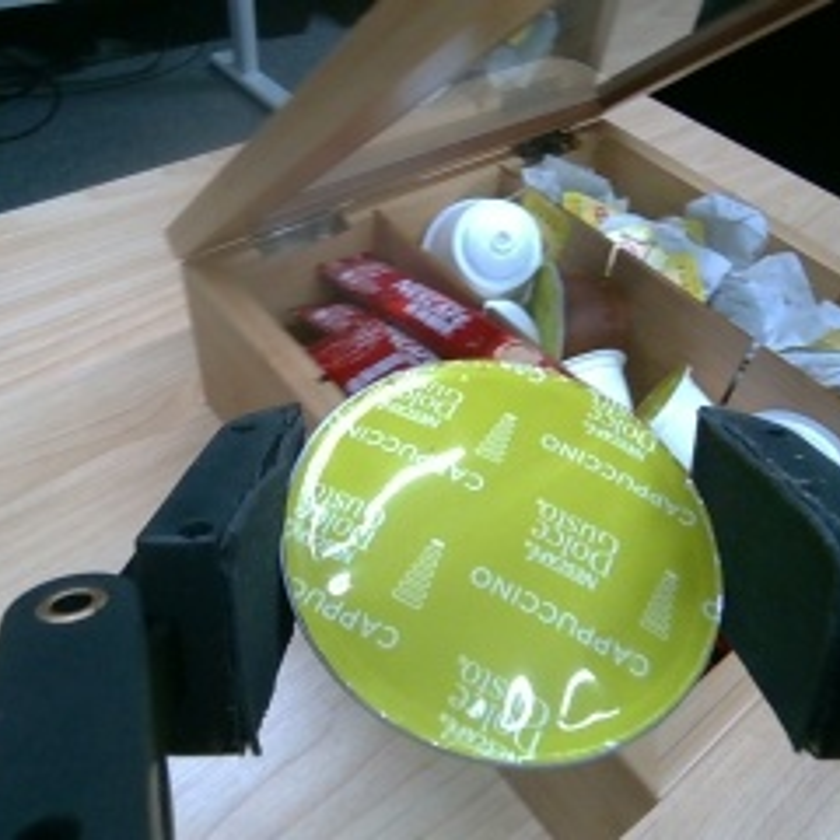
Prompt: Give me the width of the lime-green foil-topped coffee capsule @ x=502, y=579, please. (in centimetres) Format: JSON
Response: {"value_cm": 4.5}

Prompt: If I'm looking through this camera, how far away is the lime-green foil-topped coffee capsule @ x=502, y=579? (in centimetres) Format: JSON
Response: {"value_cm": 7.5}

